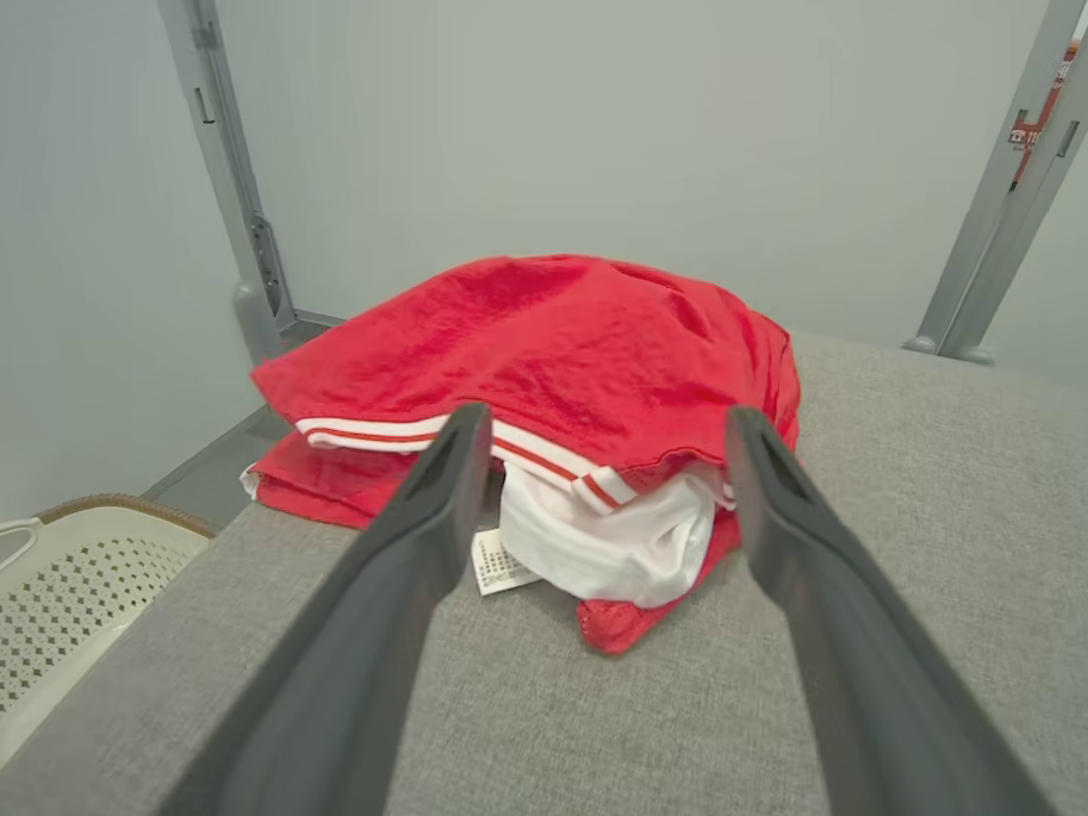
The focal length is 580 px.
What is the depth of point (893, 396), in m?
0.374
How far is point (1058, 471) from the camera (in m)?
0.319
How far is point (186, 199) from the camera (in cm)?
61.6
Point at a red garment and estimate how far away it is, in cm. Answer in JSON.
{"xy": [608, 350], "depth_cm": 25.8}
